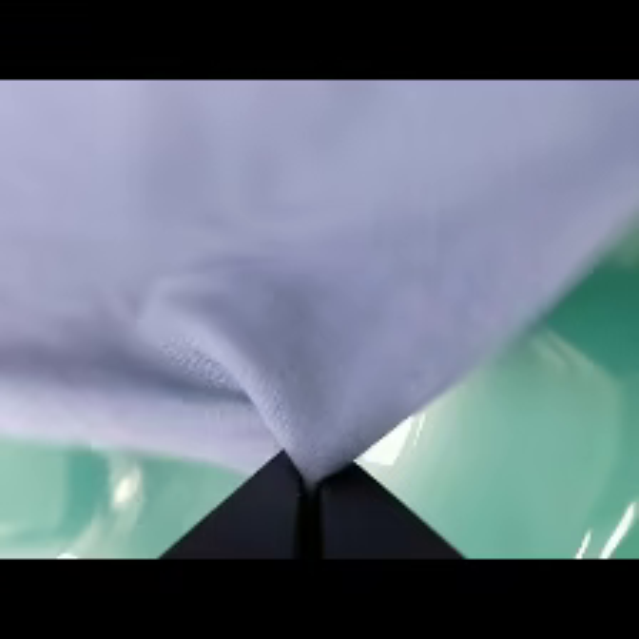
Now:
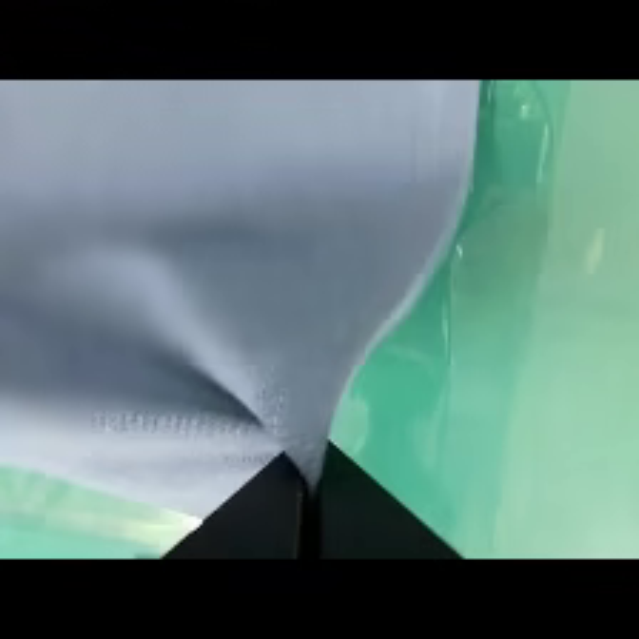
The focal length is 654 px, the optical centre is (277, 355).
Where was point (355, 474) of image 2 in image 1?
on the gripper
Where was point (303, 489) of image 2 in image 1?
on the gripper
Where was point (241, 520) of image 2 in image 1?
on the gripper
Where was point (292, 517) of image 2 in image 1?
on the gripper
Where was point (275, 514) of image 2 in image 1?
on the gripper
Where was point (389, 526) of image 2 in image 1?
on the gripper
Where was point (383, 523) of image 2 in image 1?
on the gripper
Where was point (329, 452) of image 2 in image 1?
on the gripper
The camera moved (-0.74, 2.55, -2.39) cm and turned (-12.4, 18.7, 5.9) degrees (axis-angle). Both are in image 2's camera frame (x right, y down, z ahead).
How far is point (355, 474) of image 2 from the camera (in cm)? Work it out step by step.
Match in image 1: it moves with the camera, so can't triangulate
Estimated depth ≈ 14.2 cm
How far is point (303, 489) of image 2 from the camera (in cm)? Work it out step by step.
Match in image 1: it moves with the camera, so can't triangulate
Estimated depth ≈ 13.6 cm
